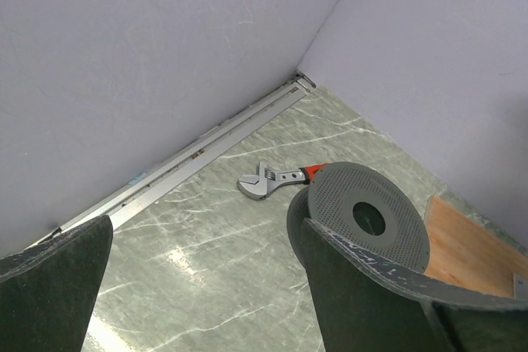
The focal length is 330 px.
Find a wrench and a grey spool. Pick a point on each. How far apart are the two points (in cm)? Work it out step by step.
Wrench: at (259, 184), depth ≈ 51.6 cm
Grey spool: at (359, 204), depth ≈ 49.0 cm
Difference across the image ≈ 14.8 cm
Depth difference = 51.6 − 49.0 = 2.6 cm
Distance = √(difference across the image² + depth difference²) = √(14.8² + 2.6²) = 15.0 cm
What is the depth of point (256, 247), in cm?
47.0
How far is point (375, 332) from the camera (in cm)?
8.0
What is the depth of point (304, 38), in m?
0.659
